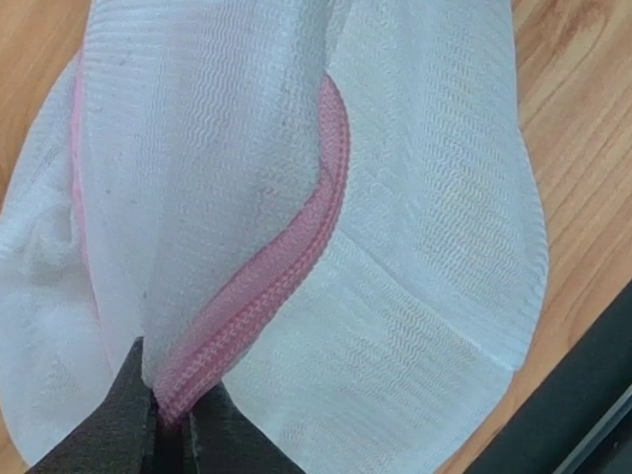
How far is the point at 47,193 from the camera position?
9.04 inches

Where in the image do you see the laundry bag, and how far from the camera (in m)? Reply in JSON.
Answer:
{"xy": [218, 57], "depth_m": 0.114}

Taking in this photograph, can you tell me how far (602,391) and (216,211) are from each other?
0.181 meters

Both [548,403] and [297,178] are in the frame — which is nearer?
[297,178]

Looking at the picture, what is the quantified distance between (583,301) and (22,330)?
0.169 m

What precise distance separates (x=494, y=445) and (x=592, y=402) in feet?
0.104

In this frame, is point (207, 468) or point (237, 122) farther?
point (237, 122)

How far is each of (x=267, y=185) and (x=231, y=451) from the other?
0.117 ft

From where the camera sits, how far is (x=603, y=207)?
9.67 inches

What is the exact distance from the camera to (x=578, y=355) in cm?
25.0

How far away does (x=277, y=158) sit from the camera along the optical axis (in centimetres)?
10.6

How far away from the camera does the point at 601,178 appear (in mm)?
245

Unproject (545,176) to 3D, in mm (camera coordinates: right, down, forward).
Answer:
(66, -18, 245)

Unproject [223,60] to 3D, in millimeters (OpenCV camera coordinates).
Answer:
(-14, -25, 113)

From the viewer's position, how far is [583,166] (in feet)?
0.804

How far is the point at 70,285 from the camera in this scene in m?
0.224

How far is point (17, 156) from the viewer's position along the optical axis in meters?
0.247
